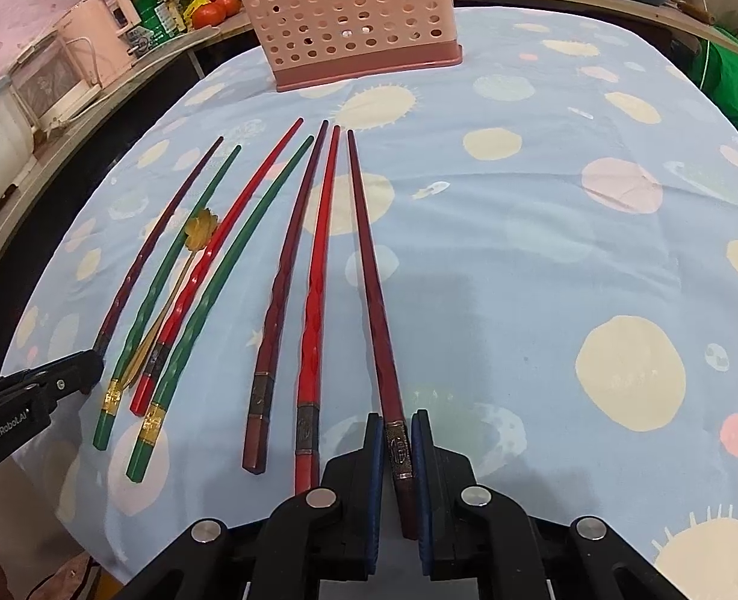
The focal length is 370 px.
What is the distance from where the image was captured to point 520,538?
0.055 m

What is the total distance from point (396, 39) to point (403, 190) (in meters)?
0.192

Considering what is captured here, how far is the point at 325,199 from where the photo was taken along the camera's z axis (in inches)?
7.92

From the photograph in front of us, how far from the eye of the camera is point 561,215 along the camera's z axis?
0.158 m

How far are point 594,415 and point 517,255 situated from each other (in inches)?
2.96

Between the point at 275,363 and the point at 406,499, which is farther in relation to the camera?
the point at 275,363

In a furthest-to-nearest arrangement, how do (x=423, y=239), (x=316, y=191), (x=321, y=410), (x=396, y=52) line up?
(x=396, y=52) → (x=316, y=191) → (x=423, y=239) → (x=321, y=410)

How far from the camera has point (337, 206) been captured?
0.199m

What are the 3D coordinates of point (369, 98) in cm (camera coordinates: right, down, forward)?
(-0.3, -16.1, 26.7)

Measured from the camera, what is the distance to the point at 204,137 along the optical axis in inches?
12.51

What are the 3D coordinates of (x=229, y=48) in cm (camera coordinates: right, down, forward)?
(-34.3, -60.4, 69.6)

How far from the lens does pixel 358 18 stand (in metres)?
0.256

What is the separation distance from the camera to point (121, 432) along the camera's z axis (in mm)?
153

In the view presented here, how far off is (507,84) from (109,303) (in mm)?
331

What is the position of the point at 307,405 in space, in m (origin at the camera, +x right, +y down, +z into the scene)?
(-0.024, 0.039, 0.136)

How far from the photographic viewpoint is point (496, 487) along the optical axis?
0.343 ft

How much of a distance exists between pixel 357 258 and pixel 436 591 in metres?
0.141

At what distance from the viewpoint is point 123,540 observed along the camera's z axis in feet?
0.394

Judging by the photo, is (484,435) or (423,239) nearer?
(484,435)

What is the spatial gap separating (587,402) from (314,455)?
10.0cm

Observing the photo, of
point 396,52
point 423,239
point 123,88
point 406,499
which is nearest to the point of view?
point 406,499

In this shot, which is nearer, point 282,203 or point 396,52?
point 282,203

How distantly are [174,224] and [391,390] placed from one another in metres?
0.205
